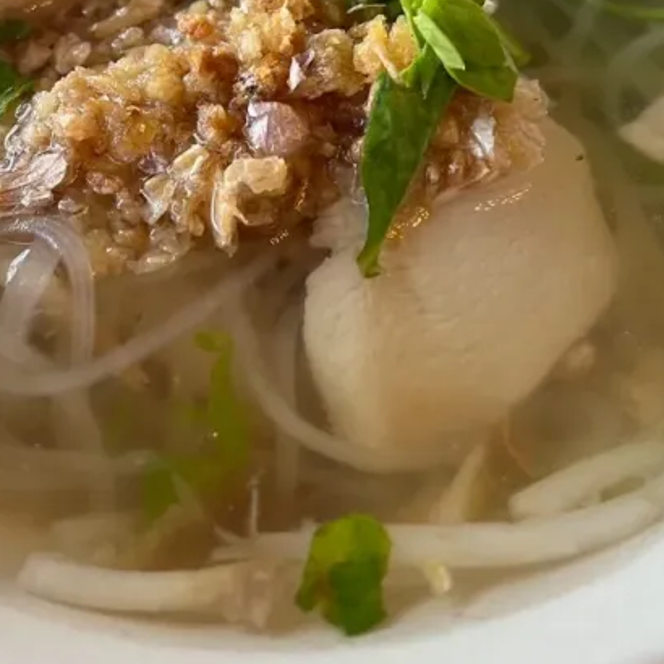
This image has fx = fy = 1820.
Query: what is distance of the cilantro leaf near (399, 144) to the camera
Measure in centimeters. Number only.
Result: 19.0
